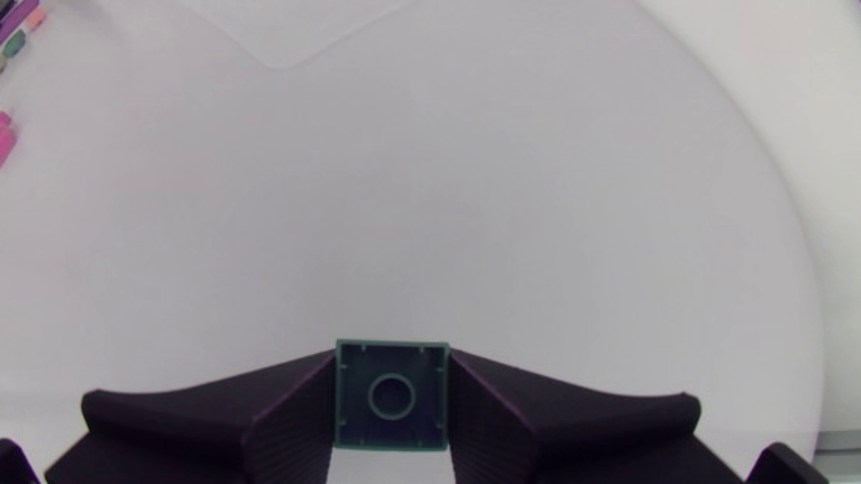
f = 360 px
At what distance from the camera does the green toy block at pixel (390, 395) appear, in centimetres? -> 9.0 cm or so.
